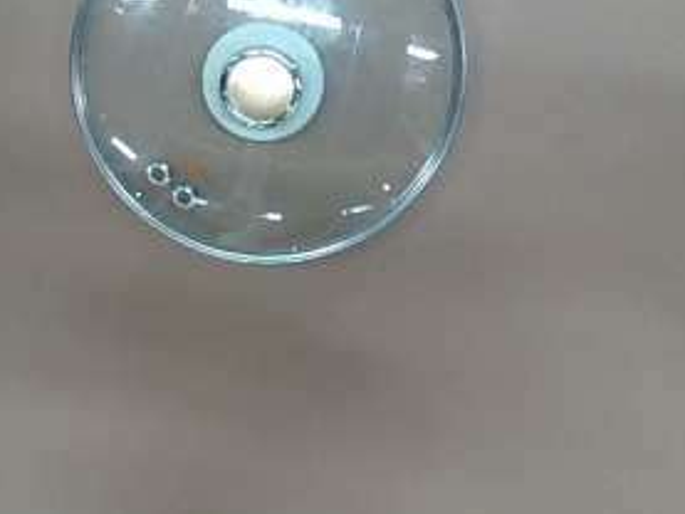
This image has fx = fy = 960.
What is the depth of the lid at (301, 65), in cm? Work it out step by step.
Physical size ~ 23.9 cm
Edges: (72, 65), (463, 65)
Size in the image = 463 - 72 = 391 px
Depth = focal length * physical size / size in the image = 960 * 23.9 / 391 = 58.7 cm
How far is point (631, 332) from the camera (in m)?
0.610
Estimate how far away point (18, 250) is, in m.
0.627
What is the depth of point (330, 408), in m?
0.638
